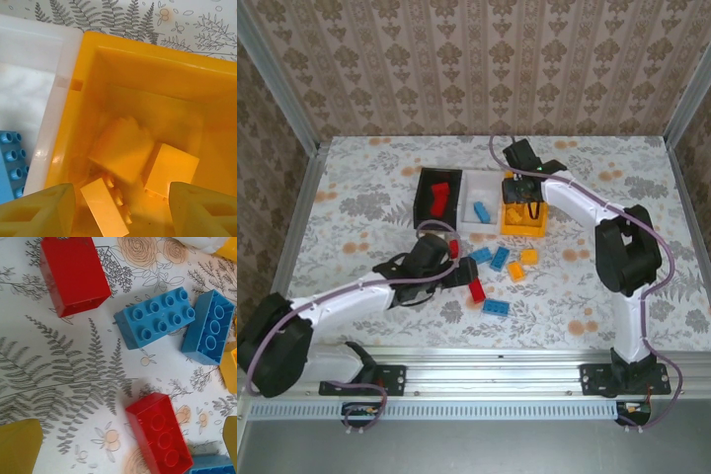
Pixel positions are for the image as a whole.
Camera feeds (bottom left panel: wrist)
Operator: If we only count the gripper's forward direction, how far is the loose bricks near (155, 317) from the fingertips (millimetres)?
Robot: For the fingertips to be even with the loose bricks near (155, 317), the arm must advance 81 millimetres.
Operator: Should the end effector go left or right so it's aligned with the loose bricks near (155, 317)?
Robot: Aligning the TCP with the loose bricks near (155, 317) requires a shift to the right.
